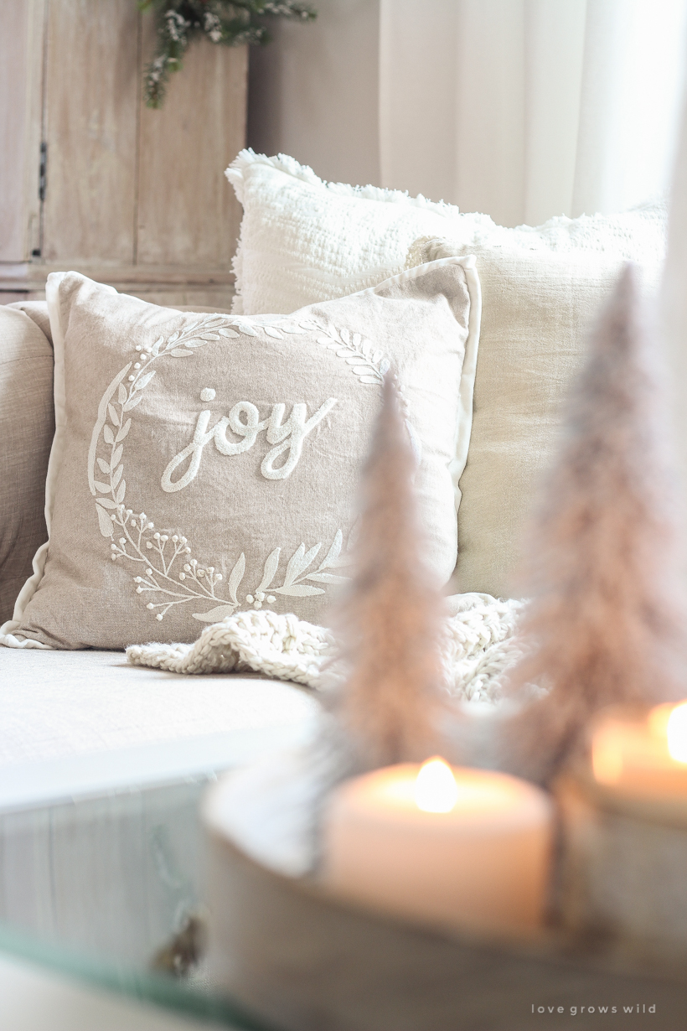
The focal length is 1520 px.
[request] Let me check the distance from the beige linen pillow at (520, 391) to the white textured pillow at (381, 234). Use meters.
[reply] approximately 0.29 m
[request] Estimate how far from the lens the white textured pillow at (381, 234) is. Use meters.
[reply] approximately 1.84 m
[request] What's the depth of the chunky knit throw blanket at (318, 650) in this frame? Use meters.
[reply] approximately 1.43 m
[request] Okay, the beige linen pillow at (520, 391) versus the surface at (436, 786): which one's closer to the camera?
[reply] the surface at (436, 786)
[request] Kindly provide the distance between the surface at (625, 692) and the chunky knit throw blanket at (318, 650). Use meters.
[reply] approximately 0.63 m
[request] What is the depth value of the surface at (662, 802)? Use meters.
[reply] approximately 0.76 m
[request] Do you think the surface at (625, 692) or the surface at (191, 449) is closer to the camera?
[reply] the surface at (625, 692)
